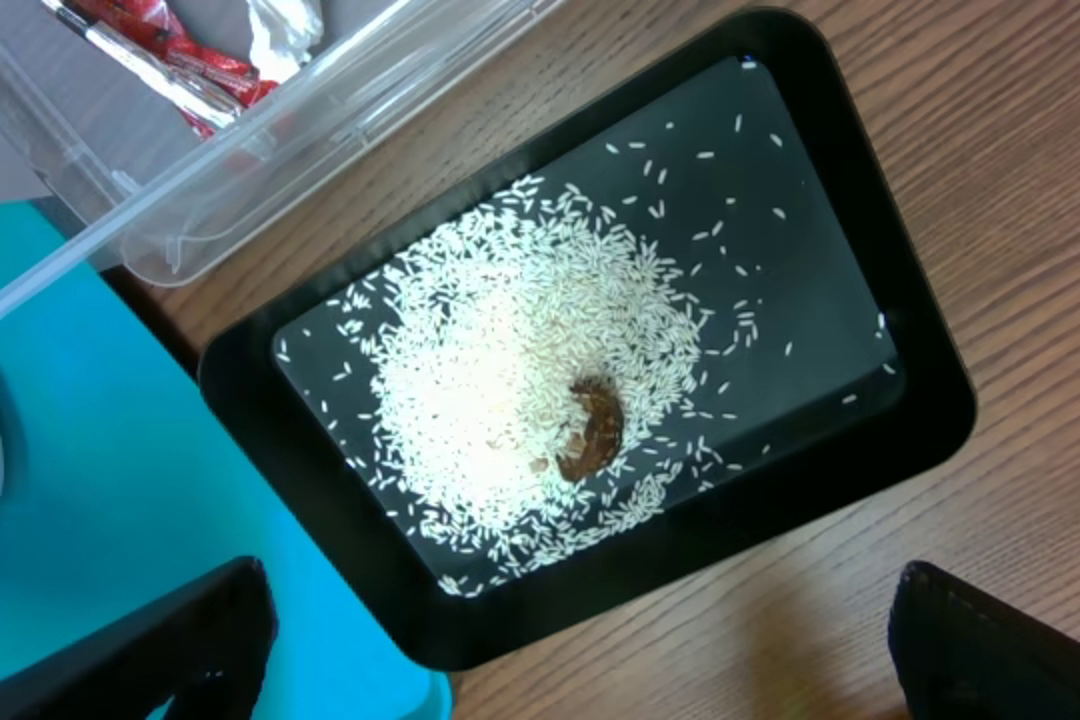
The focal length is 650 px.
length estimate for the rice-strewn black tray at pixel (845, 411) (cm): 27.2
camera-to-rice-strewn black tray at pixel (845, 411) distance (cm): 29.4
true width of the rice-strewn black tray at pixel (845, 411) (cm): 19.4
